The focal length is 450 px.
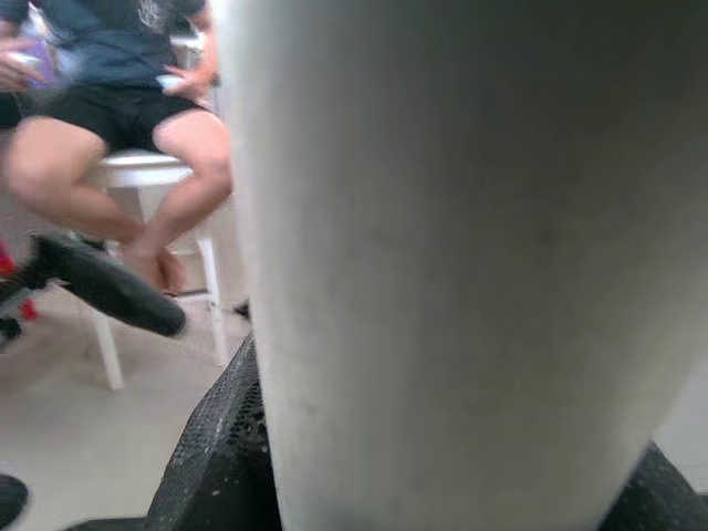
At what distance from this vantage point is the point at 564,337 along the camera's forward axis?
0.049 meters

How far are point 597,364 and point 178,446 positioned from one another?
2.22 inches

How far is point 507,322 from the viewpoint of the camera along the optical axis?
0.158ft

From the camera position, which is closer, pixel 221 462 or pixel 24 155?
pixel 221 462

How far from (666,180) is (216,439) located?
0.062m

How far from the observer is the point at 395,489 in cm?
5.9

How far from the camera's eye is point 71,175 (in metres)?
0.900

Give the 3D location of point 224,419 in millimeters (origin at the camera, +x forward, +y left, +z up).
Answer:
(66, 19, -23)

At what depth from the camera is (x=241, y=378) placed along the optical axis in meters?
0.072

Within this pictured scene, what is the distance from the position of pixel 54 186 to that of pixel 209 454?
101.2cm

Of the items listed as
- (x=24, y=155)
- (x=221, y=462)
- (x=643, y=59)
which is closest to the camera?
(x=643, y=59)

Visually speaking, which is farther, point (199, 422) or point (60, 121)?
point (60, 121)

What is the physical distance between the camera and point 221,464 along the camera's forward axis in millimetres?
61

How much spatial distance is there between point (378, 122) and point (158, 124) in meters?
1.073

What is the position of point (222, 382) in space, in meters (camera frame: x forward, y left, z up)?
(0.074, 0.021, -0.020)

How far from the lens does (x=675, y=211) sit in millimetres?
45

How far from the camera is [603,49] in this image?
3.9 centimetres

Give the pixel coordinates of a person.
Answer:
(123, 100)
